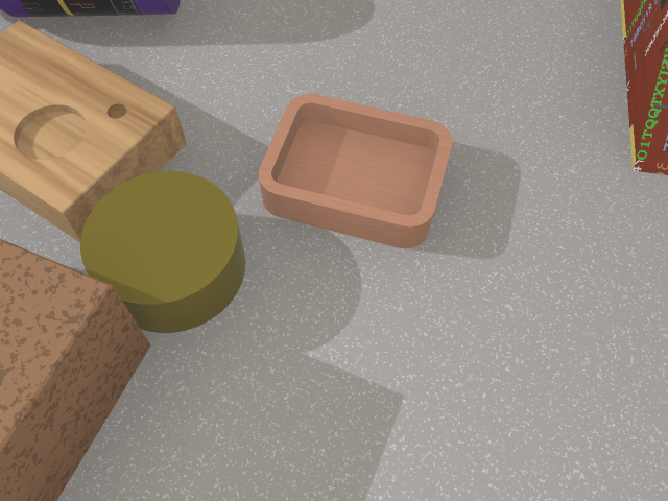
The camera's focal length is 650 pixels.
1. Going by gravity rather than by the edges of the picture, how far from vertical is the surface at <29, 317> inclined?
90 degrees
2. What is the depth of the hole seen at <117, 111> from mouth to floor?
4 mm
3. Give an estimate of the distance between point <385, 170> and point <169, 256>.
100 mm
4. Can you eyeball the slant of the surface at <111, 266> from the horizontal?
0 degrees
